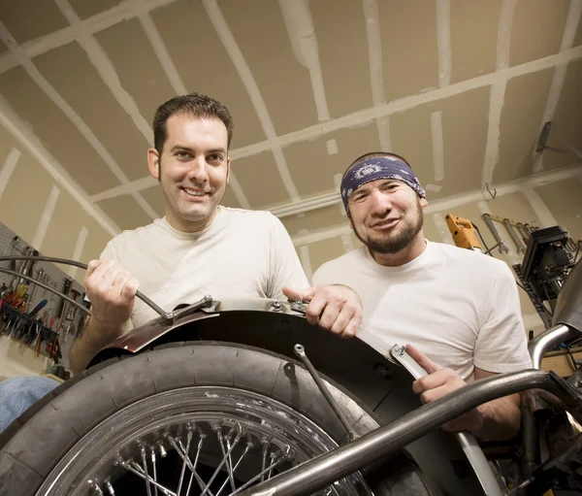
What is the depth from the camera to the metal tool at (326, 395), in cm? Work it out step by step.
Edge pixels: (296, 344), (353, 440)
Physical span across the line of sight: about 12.7 cm
Span in the image = sqrt((353 - 296)^2 + (440 - 344)^2) = 112 px
Focal length: about 380 px
Distance = focal length * physical span / span in the image = 380 * 12.7 / 112 = 43.1 cm
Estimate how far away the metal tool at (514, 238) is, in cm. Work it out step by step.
Edge pixels: (505, 218), (523, 253)
Physical span across the line of sight: about 29.1 cm
Span in the image = sqrt((523 - 505)^2 + (253 - 218)^2) = 39 px
Distance = focal length * physical span / span in the image = 380 * 29.1 / 39 = 283.5 cm
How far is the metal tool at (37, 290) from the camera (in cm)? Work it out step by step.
Edge pixels: (35, 267), (41, 300)
Physical span across the line of sight: about 17.9 cm
Span in the image = sqrt((41 - 35)^2 + (300 - 267)^2) = 34 px
Distance = focal length * physical span / span in the image = 380 * 17.9 / 34 = 200.1 cm
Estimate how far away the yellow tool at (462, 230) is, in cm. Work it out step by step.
Edge pixels: (446, 215), (483, 252)
Physical span across the line of sight: about 30.5 cm
Span in the image = sqrt((483 - 446)^2 + (252 - 215)^2) = 52 px
Distance = focal length * physical span / span in the image = 380 * 30.5 / 52 = 222.9 cm
